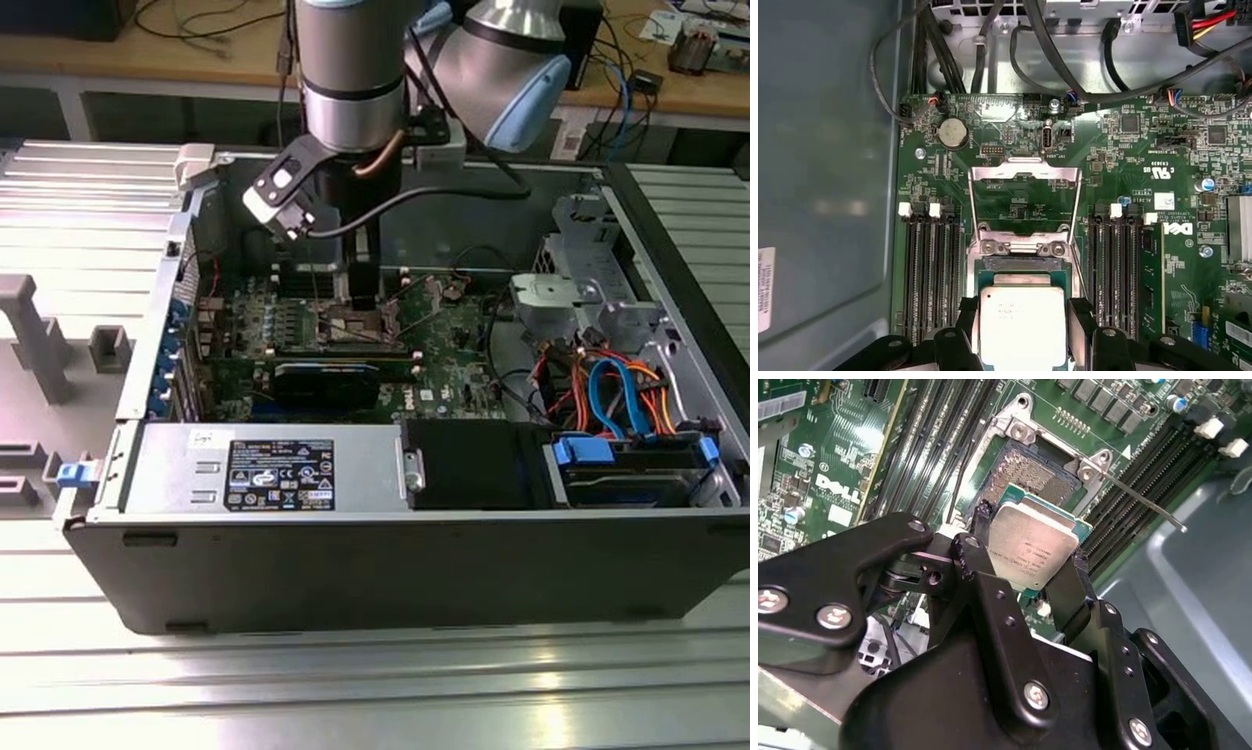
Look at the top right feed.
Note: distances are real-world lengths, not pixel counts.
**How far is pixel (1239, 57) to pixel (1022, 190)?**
The direct distance between pixel (1239, 57) and pixel (1022, 190) works out to 174 millimeters.

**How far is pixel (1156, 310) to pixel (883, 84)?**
The direct distance between pixel (1156, 310) and pixel (883, 84) works out to 218 millimeters.

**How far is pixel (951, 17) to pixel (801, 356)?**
The direct distance between pixel (951, 17) and pixel (801, 356) works out to 231 millimeters.

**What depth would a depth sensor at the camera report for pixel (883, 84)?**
Seen from the camera, pixel (883, 84) lies at a depth of 199 millimeters.

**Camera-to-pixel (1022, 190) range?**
The distance from the camera to pixel (1022, 190) comes out to 211 millimeters.

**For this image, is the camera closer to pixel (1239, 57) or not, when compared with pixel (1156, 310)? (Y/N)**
N

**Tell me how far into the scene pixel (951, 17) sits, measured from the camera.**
From the lens, pixel (951, 17) is about 230 millimeters away.

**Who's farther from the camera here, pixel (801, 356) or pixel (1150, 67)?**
Of pixel (801, 356) and pixel (1150, 67), the more distant from the viewpoint is pixel (1150, 67).

